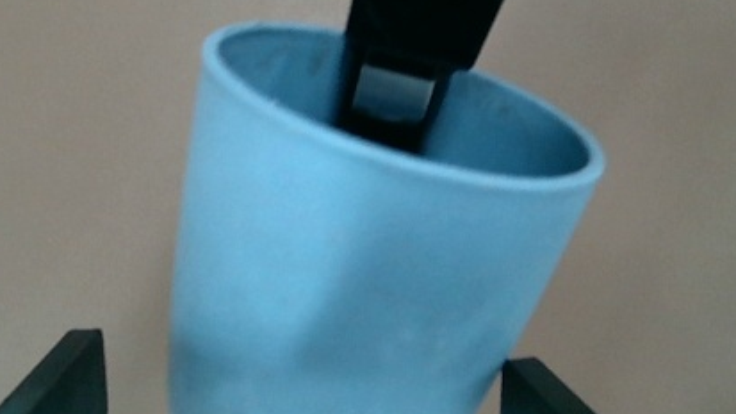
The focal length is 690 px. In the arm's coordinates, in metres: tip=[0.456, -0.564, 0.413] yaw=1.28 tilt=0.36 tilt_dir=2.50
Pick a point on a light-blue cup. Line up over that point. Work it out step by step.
Light-blue cup: pixel (359, 279)
Going straight down, the gripper lands at: (308, 374)
Gap right in the picture ≈ 0.007 m
Gap up in the picture ≈ 0.021 m
Picture right, in the arm's axes = (cos(yaw), sin(yaw)) = (cos(1.28), sin(1.28)) = (0.287, 0.958)
Picture up, in the arm's axes = (-sin(yaw), cos(yaw)) = (-0.958, 0.287)
Move = gap right · picture right + gap up · picture up = 0.007 · (0.287, 0.958) + 0.021 · (-0.958, 0.287) = (-0.018, 0.013) m
Target = tip + move = (0.456, -0.564) + (-0.018, 0.013) = (0.438, -0.551) m
Distance to move = √((-0.018)² + 0.013²) = 0.022 m
Lined up already (within 0.02 m)? 0.022 ≥ 0.02, so no
